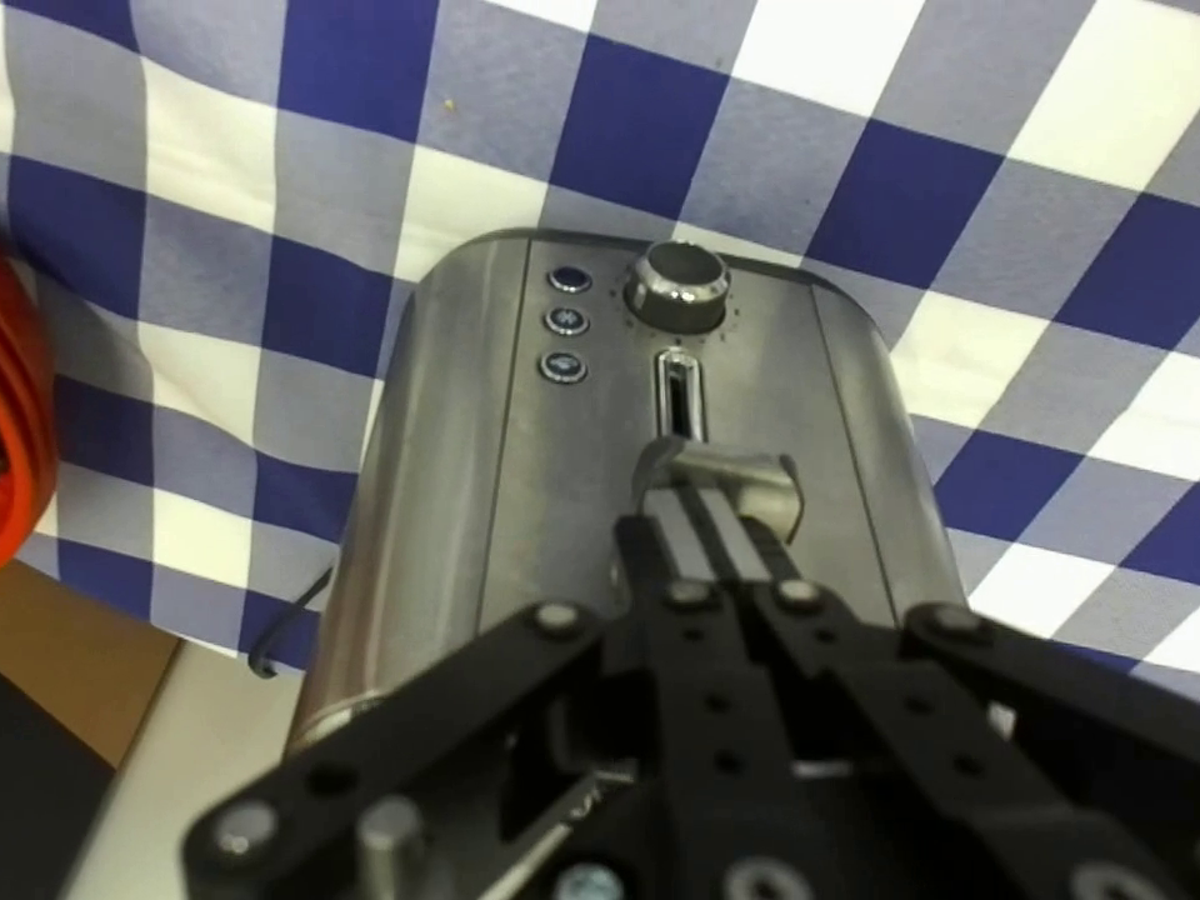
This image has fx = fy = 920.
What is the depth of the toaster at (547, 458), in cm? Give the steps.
Real span ≈ 14.9 cm
Edges: (355, 498), (895, 386)
Span in pixels = √((895 − 355)² + (498 − 386)²) = 551 px
Distance from the camera = focal length × real span ÷ span in pixels = 920 × 14.9 ÷ 551 = 24.9 cm
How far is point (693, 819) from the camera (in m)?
0.079
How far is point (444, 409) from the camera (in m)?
0.226
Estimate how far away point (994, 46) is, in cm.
24.6
